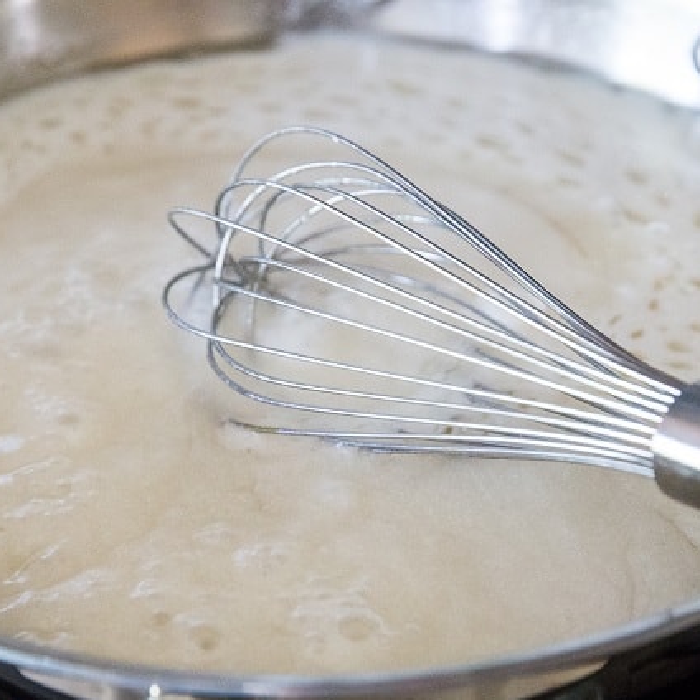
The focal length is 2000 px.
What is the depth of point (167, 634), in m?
0.402
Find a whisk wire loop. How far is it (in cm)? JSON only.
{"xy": [403, 322], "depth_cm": 47.1}
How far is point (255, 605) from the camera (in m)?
0.408
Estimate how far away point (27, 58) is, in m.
0.557
